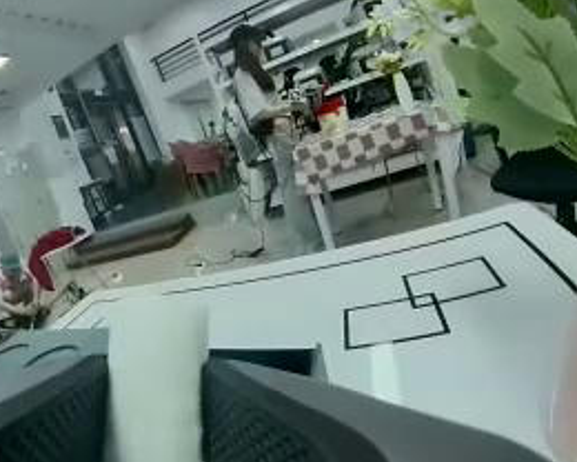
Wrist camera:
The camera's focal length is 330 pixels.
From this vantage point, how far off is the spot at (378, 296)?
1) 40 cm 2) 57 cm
1

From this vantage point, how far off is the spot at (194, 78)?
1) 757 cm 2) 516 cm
2

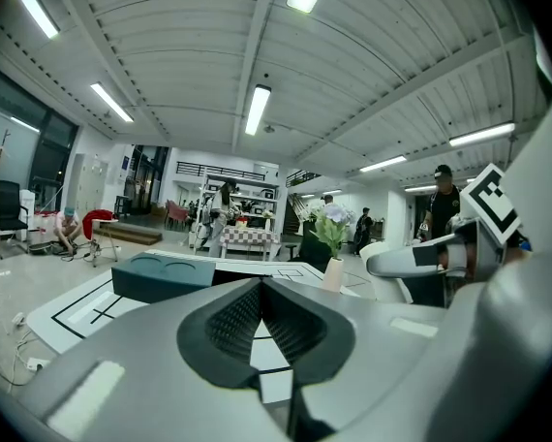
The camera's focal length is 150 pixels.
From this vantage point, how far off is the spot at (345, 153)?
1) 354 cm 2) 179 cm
1

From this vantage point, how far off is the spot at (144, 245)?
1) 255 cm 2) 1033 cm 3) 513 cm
1

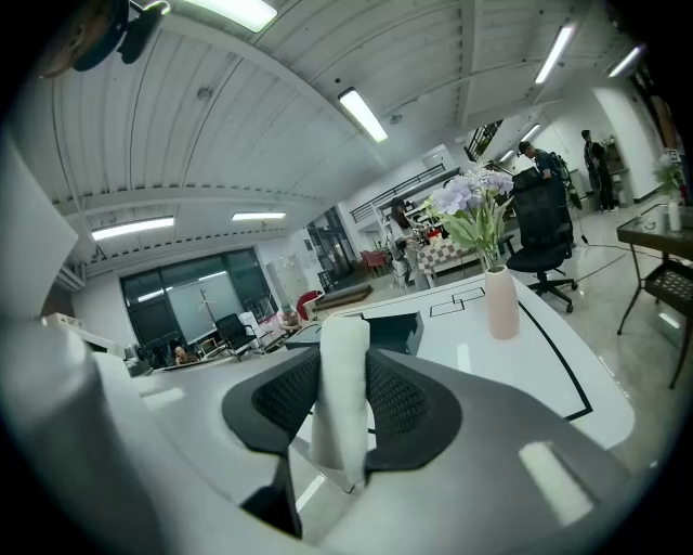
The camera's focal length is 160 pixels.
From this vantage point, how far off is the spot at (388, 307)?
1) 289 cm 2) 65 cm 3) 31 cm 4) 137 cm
2

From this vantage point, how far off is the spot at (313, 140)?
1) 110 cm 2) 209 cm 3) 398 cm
2

